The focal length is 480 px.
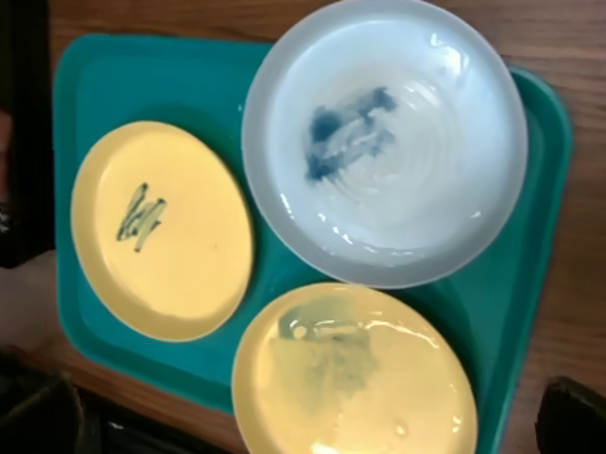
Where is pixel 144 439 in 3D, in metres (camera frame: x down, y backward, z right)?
(0.206, -0.464, -0.152)

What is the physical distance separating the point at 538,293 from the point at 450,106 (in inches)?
5.02

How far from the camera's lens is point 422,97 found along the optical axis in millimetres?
298

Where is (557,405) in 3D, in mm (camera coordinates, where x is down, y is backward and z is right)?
(33, -88, 47)

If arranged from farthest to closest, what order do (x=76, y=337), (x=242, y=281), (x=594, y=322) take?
(x=76, y=337) > (x=242, y=281) > (x=594, y=322)

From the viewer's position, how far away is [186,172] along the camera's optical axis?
393mm

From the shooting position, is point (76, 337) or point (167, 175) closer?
point (167, 175)

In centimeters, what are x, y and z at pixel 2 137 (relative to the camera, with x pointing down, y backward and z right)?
(-8.6, -46.1, -28.9)

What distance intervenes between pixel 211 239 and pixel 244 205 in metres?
0.05

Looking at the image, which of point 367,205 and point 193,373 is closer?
point 367,205

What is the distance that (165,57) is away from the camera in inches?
15.21

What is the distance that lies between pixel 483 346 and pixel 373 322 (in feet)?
0.25

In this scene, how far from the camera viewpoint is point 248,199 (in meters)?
0.38

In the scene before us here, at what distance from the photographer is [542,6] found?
28.1 centimetres

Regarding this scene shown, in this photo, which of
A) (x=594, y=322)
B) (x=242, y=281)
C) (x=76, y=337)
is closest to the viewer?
(x=594, y=322)

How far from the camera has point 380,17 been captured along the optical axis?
286 mm

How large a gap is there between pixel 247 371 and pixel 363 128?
214 millimetres

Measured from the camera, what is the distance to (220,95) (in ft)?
1.23

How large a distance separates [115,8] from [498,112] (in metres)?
0.32

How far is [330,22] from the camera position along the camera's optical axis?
0.977ft

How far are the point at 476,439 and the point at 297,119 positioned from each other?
0.846 ft

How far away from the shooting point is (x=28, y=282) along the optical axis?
0.51m
